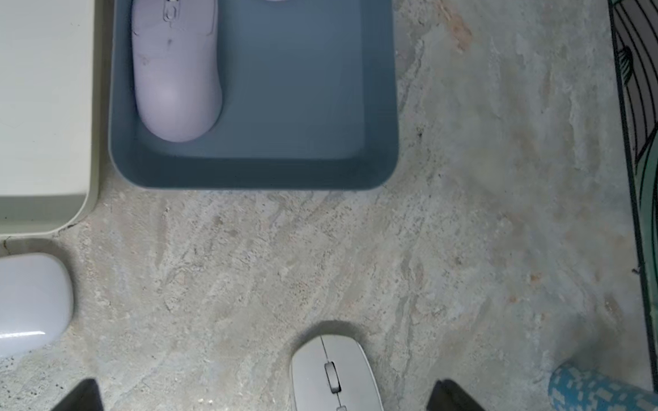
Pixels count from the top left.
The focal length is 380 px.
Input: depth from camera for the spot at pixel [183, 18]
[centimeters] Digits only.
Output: 23.8
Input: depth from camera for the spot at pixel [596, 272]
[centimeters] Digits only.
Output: 37.4
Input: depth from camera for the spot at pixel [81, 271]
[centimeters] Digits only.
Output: 23.6
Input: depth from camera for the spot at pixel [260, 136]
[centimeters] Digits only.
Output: 28.3
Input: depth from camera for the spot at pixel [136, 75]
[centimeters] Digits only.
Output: 23.2
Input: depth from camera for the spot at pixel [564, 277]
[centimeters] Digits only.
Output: 36.2
